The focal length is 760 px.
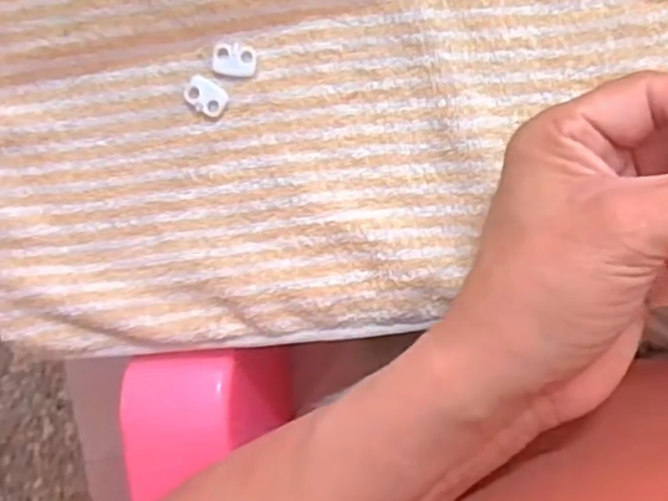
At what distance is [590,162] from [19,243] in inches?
9.48

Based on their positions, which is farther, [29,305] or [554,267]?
[29,305]

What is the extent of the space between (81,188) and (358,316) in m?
0.13

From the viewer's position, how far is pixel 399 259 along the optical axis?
307 mm

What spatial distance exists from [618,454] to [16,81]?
28.6 centimetres

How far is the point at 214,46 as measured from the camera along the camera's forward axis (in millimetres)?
317

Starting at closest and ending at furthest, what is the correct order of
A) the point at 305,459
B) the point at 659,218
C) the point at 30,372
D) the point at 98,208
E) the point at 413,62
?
the point at 659,218, the point at 305,459, the point at 413,62, the point at 98,208, the point at 30,372

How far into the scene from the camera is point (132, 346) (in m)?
0.34

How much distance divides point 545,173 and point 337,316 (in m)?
0.12

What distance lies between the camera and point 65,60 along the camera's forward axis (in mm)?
333

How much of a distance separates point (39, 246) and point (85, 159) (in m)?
0.04

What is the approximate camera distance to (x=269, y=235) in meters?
0.32

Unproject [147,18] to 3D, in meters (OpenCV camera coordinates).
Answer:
(-0.077, -0.097, 0.322)

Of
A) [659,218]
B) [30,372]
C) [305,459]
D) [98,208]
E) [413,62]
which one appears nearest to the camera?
[659,218]

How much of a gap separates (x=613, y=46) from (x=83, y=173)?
0.23 m

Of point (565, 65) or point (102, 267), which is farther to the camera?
point (102, 267)

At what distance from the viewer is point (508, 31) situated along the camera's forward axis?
29.2 centimetres

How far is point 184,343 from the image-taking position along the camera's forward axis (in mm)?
333

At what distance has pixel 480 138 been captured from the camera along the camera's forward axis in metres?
0.30

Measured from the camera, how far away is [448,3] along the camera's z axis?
0.968ft

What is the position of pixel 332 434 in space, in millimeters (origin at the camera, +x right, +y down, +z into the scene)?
(0, 62, 265)

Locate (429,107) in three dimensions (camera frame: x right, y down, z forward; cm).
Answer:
(3.9, -5.8, 30.0)

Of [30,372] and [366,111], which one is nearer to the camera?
[366,111]
